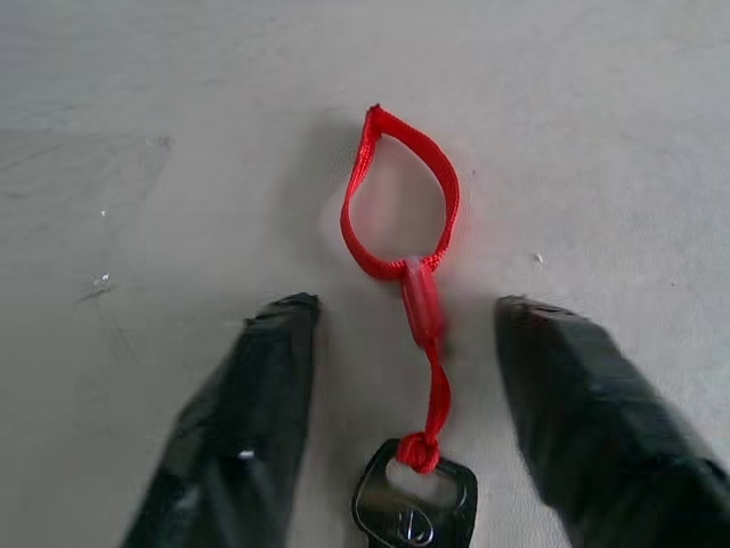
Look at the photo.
How far is the spot at (681, 327) from the small key at (413, 508)?
A. 22 millimetres
B. 12 millimetres
C. 40 millimetres
D. 73 millimetres

D

How far is the spot at (167, 214) from the spot at (337, 90)?
A. 61 millimetres
B. 134 millimetres

A

How far is the spot at (188, 252) from the red keychain at (405, 227)?
A. 33 millimetres
B. 94 millimetres
C. 56 millimetres
D. 158 millimetres

C

How far is the spot at (305, 370) from the spot at (342, 483)?
A. 13 millimetres
B. 24 millimetres

B

From the camera, how far is the small key at (413, 508)?
A. 84 millimetres
B. 40 millimetres
C. 19 millimetres
D. 9 millimetres

A

Less than 80 millimetres between the lens and the red keychain at (405, 227)?
A. No
B. Yes

A

From the camera, how far is the spot at (188, 252)?
A. 115 millimetres
B. 313 millimetres
C. 190 millimetres
D. 70 millimetres

A

Camera distance of the spot at (681, 327)?
A. 101 millimetres
B. 55 millimetres

A

